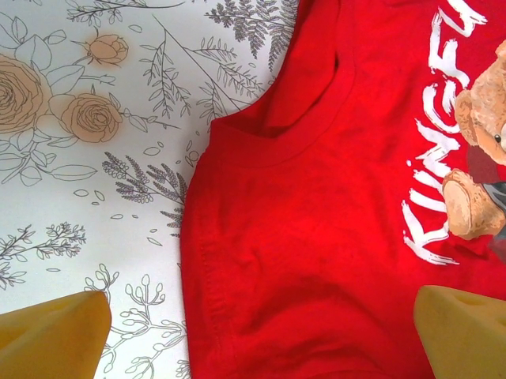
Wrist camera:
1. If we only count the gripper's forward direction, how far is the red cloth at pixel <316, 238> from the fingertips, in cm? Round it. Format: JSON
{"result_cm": 10}
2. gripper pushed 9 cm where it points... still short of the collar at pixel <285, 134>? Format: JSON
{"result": true}
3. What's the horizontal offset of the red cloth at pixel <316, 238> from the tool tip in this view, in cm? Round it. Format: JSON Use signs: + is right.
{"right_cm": 4}
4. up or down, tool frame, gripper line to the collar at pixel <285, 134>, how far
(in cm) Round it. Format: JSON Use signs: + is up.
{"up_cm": 2}
